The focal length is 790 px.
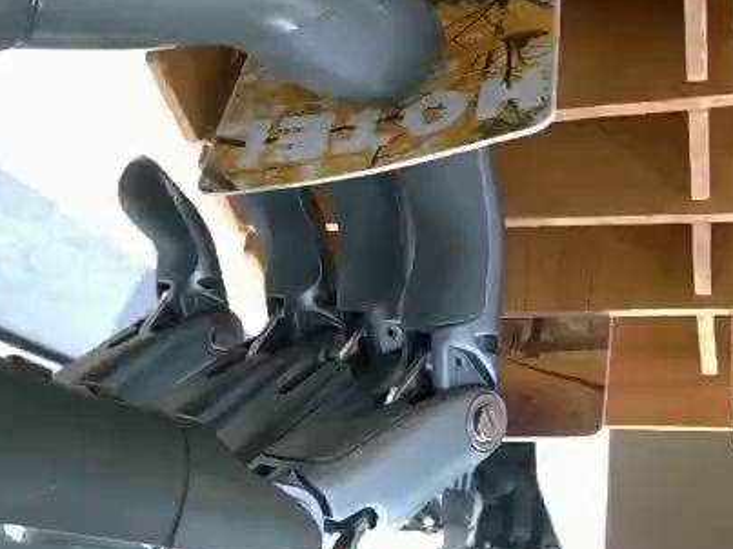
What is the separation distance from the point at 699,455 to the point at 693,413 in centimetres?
12.7

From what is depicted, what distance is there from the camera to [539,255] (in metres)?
0.181

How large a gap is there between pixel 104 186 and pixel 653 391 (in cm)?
30.8

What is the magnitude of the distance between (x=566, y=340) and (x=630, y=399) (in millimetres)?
32

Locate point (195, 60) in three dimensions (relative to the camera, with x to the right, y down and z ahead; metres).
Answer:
(-0.036, -0.045, 0.169)

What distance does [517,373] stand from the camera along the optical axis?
169 mm

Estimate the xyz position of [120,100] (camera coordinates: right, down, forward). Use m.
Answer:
(-0.100, -0.071, 0.331)

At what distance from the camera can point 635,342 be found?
19.3 centimetres

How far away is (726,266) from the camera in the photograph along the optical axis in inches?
6.43

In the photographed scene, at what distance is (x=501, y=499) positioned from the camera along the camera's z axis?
1.958 meters

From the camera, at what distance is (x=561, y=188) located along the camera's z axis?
162mm

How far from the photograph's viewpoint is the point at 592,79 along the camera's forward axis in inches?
5.50

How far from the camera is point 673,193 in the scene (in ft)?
0.497

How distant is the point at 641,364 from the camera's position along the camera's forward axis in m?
0.190

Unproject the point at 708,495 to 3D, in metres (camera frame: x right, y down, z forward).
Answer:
(0.127, 0.082, 0.282)
